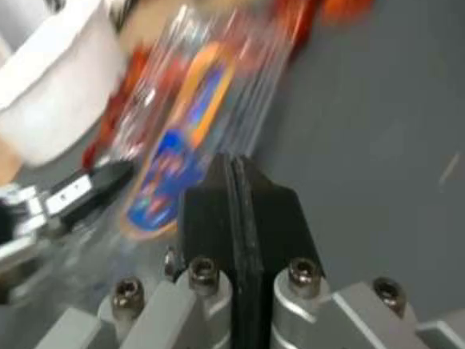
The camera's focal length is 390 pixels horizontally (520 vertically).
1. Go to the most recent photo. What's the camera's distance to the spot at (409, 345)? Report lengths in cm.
roughly 6.9 centimeters
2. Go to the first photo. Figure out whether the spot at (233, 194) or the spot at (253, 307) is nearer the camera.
the spot at (253, 307)
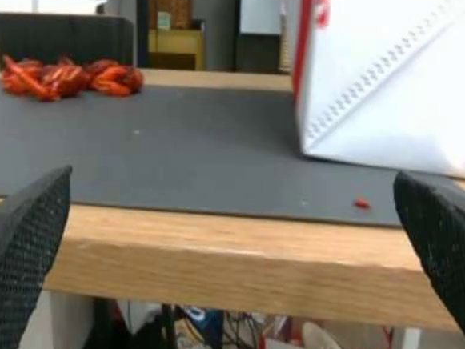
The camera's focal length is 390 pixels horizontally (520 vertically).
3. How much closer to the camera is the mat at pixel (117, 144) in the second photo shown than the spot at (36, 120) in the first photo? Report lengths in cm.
15.5 centimeters
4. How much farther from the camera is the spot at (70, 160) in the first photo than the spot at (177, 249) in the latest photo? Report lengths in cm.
30.2 centimeters
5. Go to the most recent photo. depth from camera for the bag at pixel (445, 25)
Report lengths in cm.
roughly 25.6 centimeters
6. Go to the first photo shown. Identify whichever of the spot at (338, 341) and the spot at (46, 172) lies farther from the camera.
the spot at (46, 172)
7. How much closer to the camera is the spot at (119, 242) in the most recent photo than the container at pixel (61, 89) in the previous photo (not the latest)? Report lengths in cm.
27.2 centimeters
